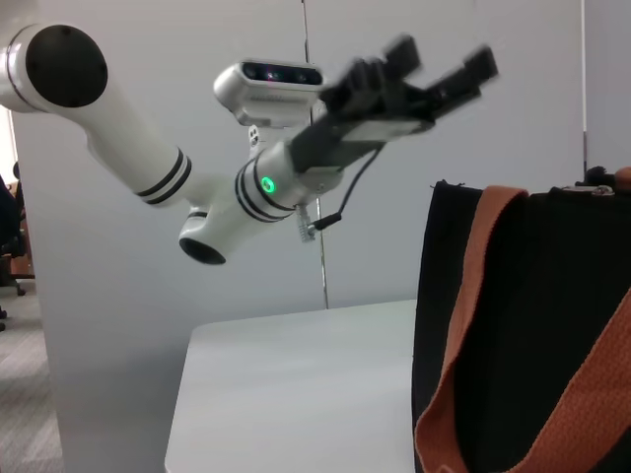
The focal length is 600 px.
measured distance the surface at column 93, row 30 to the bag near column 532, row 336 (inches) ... 27.8
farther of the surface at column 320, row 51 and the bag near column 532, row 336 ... surface at column 320, row 51
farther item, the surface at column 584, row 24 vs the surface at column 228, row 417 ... surface at column 584, row 24
